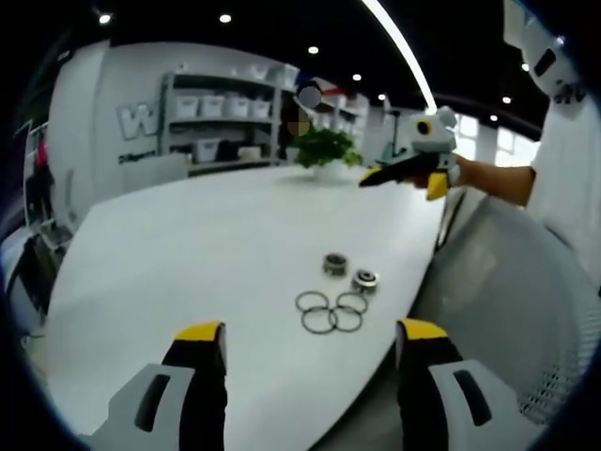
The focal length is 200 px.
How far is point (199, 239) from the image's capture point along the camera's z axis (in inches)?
15.22

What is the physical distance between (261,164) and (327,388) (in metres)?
3.101

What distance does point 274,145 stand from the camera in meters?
2.381

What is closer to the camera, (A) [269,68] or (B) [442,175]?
(B) [442,175]

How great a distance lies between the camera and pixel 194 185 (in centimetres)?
84.3

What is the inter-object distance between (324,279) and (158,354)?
0.846 feet

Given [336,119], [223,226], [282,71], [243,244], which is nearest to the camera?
[243,244]

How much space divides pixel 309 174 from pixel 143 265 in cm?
107.6

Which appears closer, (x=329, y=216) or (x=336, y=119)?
(x=329, y=216)

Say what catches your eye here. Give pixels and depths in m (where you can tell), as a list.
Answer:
- rings [329,313]
- wheels [364,280]: 0.277 m

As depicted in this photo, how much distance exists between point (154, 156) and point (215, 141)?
2.744ft

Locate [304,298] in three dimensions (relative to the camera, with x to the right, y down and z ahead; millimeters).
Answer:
(-3, 91, 264)

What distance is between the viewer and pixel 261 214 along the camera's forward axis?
535mm

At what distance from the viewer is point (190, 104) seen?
1512 millimetres

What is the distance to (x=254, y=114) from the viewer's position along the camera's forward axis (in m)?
2.116

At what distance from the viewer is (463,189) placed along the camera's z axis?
2.627ft

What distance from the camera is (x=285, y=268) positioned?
0.324 m

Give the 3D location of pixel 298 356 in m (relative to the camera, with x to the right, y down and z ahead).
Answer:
(-0.009, 0.131, 0.181)
